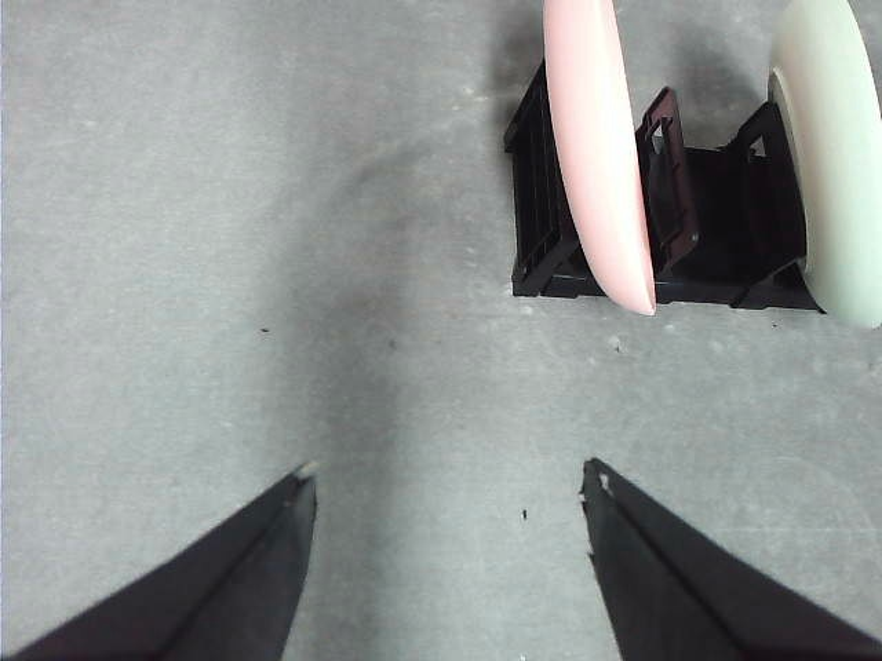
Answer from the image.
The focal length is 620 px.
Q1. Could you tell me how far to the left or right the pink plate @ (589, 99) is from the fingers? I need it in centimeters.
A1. Just about 5.9 centimeters to the right.

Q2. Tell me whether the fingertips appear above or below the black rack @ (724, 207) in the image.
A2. The fingertips appear below the black rack @ (724, 207) in the image.

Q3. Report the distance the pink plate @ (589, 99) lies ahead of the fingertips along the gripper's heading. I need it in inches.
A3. About 7.3 inches, forward only.

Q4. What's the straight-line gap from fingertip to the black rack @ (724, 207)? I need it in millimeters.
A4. Approximately 383 millimeters.

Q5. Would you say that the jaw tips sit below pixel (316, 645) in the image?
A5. No.

